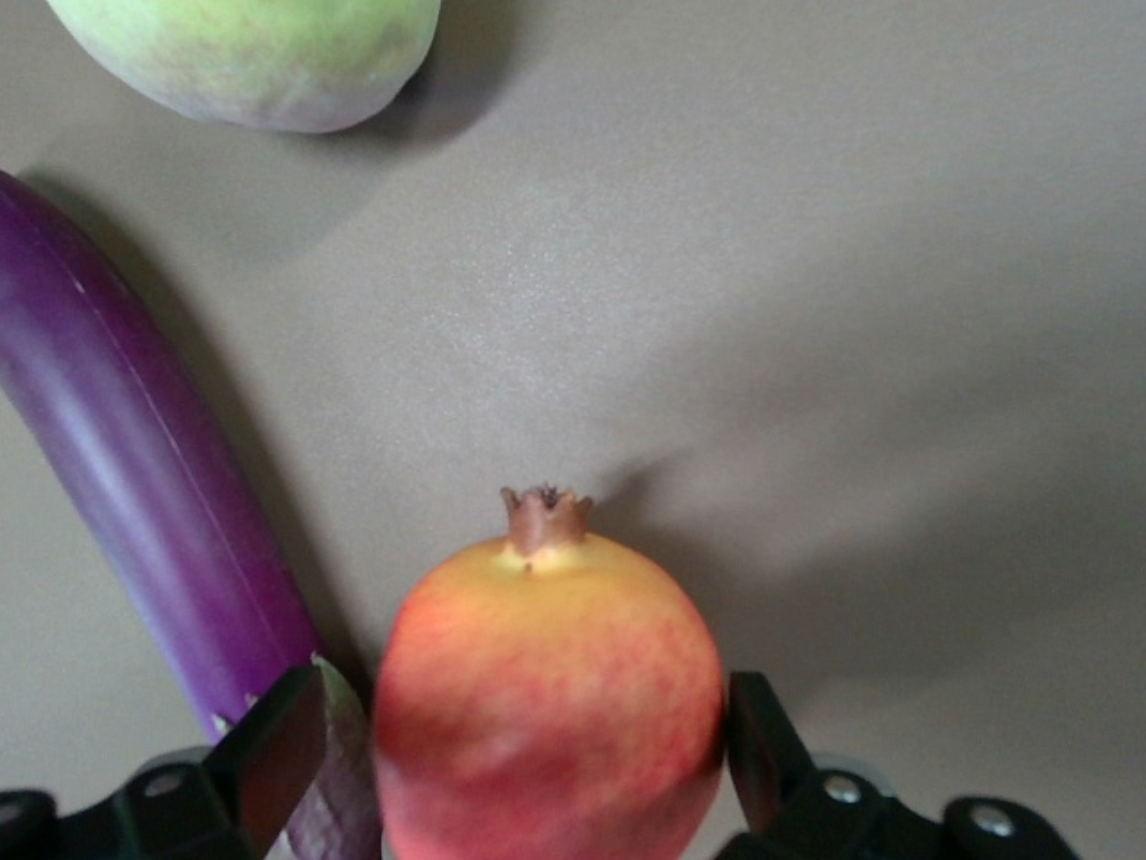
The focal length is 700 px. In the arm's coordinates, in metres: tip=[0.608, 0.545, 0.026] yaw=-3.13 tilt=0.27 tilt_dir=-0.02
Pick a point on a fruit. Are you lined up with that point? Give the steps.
Fruit: pixel (536, 708)
Where the gripper would land: (531, 685)
Offset right in the image ≈ 0.014 m
Offset up in the image ≈ 0.016 m (as if seen from straight overhead; perspective puts the point's pixel below the landing spot)
Image right, in the arm's axes = (cos(yaw), sin(yaw)) = (cos(-3.13), sin(-3.13)) = (-1.000, -0.012)
Image up, in the arm's axes = (-sin(yaw), cos(yaw)) = (0.012, -1.000)
Move = offset right · image right + offset up · image up = 0.014 · (-1.000, -0.012) + 0.016 · (0.012, -1.000) = (-0.014, -0.016) m
New position = tip + move = (0.608, 0.545) + (-0.014, -0.016) = (0.594, 0.529) m
Distance to move = √((-0.014)² + (-0.016)²) = 0.021 m
Lined up (within 0.02 m)? 0.021 ≥ 0.02, so no
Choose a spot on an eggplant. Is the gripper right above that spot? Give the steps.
Eggplant: pixel (136, 482)
Where the gripper would land: (531, 685)
Offset right in the image ≈ -0.101 m
Offset up in the image ≈ 0.047 m
Image right, in the arm's axes = (cos(yaw), sin(yaw)) = (cos(-3.13), sin(-3.13)) = (-1.000, -0.012)
Image up, in the arm's axes = (-sin(yaw), cos(yaw)) = (0.012, -1.000)
Move = offset right · image right + offset up · image up = -0.101 · (-1.000, -0.012) + 0.047 · (0.012, -1.000) = (0.102, -0.046) m
New position = tip + move = (0.608, 0.545) + (0.102, -0.046) = (0.710, 0.499) m
Distance to move = √(0.102² + (-0.046)²) = 0.112 m
Lined up (within 0.02 m)? 0.112 ≥ 0.02, so no
